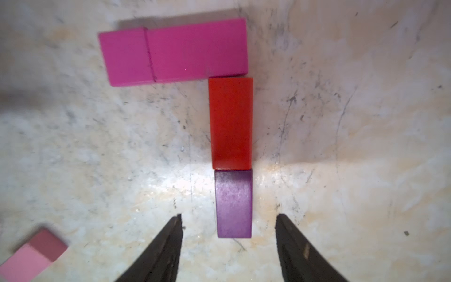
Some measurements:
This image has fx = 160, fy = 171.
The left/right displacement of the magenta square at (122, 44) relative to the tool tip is 0.066 m to the left.
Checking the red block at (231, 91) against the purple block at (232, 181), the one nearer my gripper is the purple block.
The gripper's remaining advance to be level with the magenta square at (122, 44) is 0.051 m.
